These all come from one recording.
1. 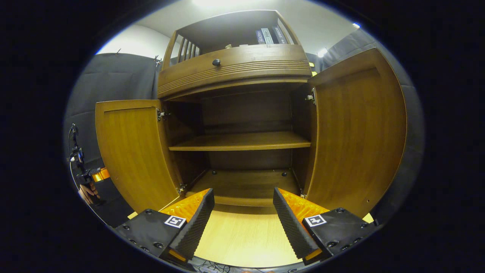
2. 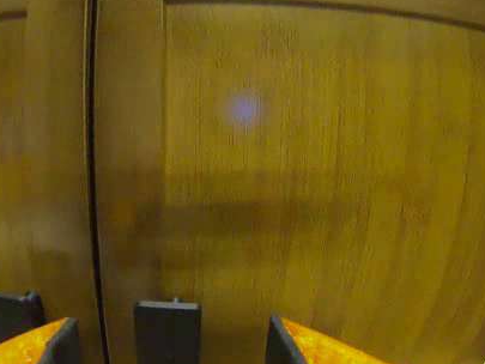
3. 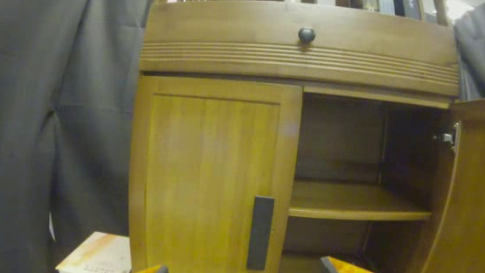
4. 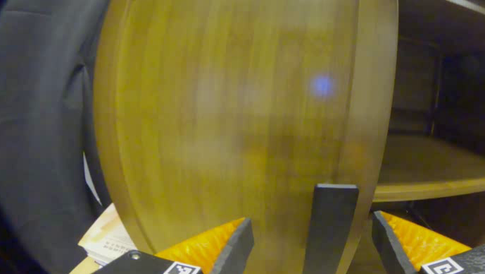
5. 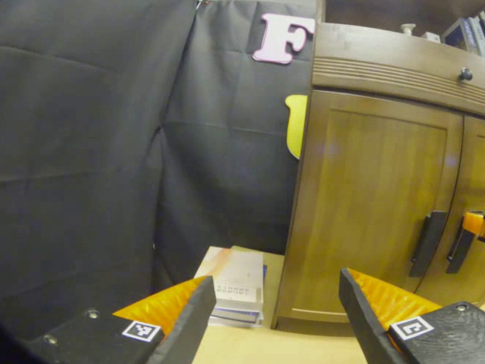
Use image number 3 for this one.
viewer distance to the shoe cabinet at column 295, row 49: 34.0 cm.
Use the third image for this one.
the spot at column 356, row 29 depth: 32.2 cm.
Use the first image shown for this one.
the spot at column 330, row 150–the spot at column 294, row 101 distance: 39.5 cm.
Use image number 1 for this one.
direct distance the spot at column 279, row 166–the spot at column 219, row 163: 41.2 cm.
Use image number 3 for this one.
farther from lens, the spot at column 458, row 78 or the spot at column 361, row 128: The spot at column 361, row 128.
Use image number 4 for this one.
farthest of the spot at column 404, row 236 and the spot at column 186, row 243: The spot at column 186, row 243.
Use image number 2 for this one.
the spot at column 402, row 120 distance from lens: 17.4 cm.
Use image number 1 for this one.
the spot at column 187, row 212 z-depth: 8.3 cm.
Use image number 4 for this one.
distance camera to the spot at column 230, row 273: 10.0 cm.
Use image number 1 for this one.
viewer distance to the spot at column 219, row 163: 82.5 cm.
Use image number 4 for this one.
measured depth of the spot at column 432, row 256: 6.1 cm.
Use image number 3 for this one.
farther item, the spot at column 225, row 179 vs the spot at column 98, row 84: The spot at column 98, row 84.
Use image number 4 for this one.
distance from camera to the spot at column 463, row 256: 4.6 cm.
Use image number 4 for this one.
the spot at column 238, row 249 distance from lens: 12.0 cm.
